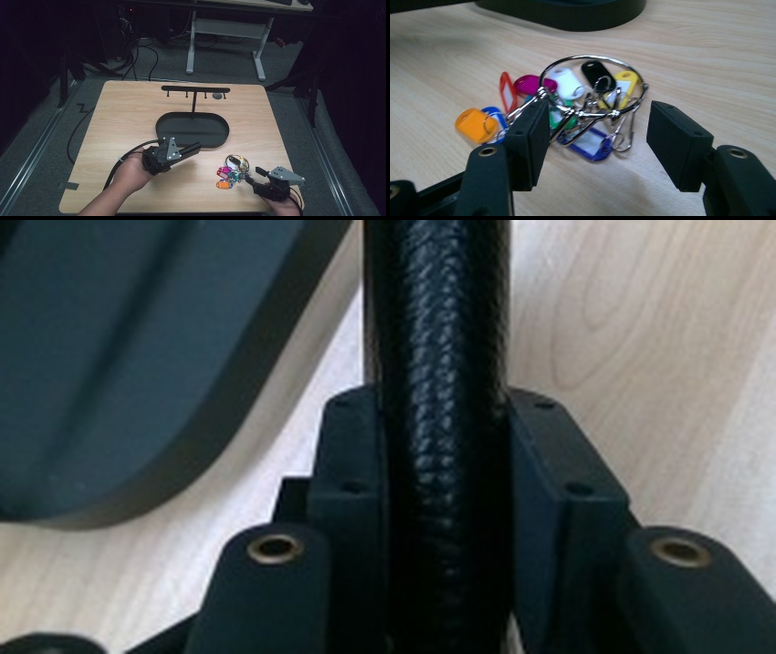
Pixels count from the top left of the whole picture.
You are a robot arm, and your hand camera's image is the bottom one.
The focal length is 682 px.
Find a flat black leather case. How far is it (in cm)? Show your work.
Location: (439, 265)
Opposite edges: (379, 404), (504, 402)
Size in pixels = √((504 - 379)² + (404 - 402)²) = 125 px
True size ≈ 1.7 cm
Depth = focal length · true size / size in pixels = 682 · 1.7 / 125 = 9.3 cm
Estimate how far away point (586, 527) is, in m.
0.077
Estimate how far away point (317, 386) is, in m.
0.234
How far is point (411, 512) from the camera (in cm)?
9.2
